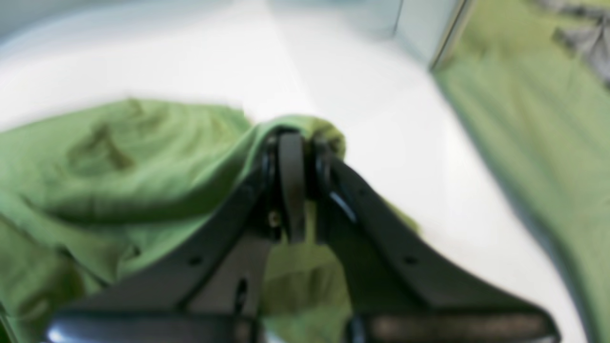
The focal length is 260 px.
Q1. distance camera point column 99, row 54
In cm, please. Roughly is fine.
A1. approximately 40 cm

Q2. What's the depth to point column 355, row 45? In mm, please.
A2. approximately 413 mm

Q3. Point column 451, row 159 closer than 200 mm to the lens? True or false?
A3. false

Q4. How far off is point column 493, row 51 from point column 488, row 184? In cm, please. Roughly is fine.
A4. approximately 23 cm

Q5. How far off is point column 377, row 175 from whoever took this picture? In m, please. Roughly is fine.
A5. approximately 0.29 m

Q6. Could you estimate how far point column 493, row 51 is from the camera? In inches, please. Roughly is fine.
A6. approximately 15 in

